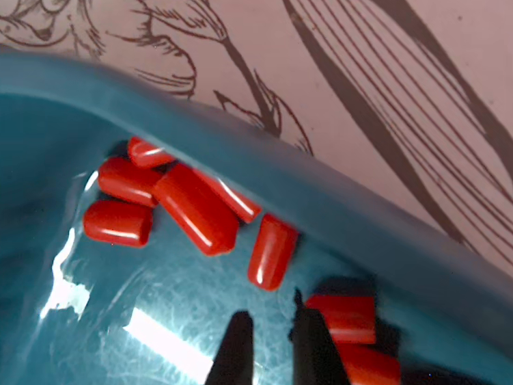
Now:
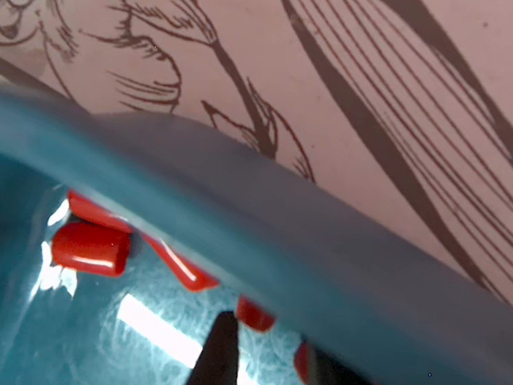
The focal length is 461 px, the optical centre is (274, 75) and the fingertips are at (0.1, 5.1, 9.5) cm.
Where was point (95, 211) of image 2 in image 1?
[124, 187]
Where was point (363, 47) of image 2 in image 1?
[354, 40]
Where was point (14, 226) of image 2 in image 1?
[51, 203]
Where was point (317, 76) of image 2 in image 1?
[315, 66]
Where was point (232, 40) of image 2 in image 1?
[240, 37]
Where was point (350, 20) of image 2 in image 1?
[343, 17]
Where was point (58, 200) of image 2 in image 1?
[88, 180]
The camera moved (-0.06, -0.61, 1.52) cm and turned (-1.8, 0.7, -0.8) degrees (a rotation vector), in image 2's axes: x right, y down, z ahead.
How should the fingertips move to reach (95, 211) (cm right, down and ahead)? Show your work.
Match in image 1: (124, 187)
Lens distortion: small
Without the rotation = (124, 187) rotated by (1.8, -0.7, 0.8) degrees = (117, 170)
Shift in y = 170 - 211 = -41 px
Pixels from centre = 170 - 75 = 95 px
Depth = (focal length · move down - pixels from centre · move ahead) / shift = (461 · (-0.61) - 95 · 1.52) / (-41) = (-281.21 - 144.4) / (-41) = -425.61 / (-41) = 10.4 cm
Right of the camera ≈ -4.0 cm
Down from the camera ≈ 2.9 cm
From the fingertips = (right, down, depth) - fingertips = (-4.0, 2.9, 10.4) - (0.1, 5.1, 9.5) = (-4.1, -2.2, 0.9) cm
Between the fingers? no
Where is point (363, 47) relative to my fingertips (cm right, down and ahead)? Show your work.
Match in image 1: (354, 40)
Lens distortion: small
Without the rotation = (354, 40) rotated by (1.8, -0.7, 0.8) degrees = (349, 27)
Shift in y = 27 - 47 = -20 px
Pixels from centre = 27 - 75 = -48 px
Depth = (focal length · move down - pixels from centre · move ahead) / shift = (461 · (-0.61) - (-48) · 1.52) / (-20) = (-281.21 - (-72.96)) / (-20) = -208.25 / (-20) = 10.4 cm
Right of the camera = (x - centre x) · depth / focal length = (363 - 274) · 10.4 / 461 = 2.0 cm
Down from the camera = (y - centre y) · depth / focal length = (47 - 75) · 10.4 / 461 = -0.6 cm
From the fingertips = (right, down, depth) - fingertips = (2.0, -0.6, 10.4) - (0.1, 5.1, 9.5) = (1.9, -5.7, 0.9) cm
Between the fingers? no
